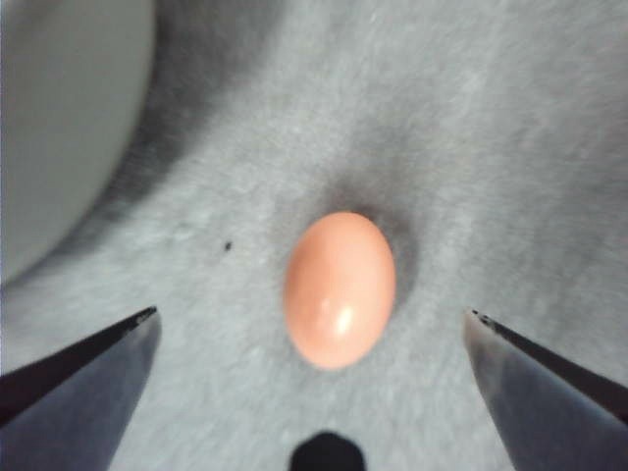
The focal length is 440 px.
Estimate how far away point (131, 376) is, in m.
0.11
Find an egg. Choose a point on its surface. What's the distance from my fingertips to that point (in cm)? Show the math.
Where the fingertips would meet: at (321, 319), depth ≈ 13.4 cm
Egg: at (339, 288), depth ≈ 15.5 cm
Ahead = object depth - fingertip depth = 15.5 - 13.4 = 2.1 cm
Right of the fingertips ≈ 0.6 cm
Down from the fingertips ≈ -0.7 cm
Total distance = sqrt(ahead^2 + right^2 + down^2) = sqrt(2.1^2 + 0.6^2 + (-0.7)^2) = 2.3 cm
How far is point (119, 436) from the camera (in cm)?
10.7
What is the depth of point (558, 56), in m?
0.19
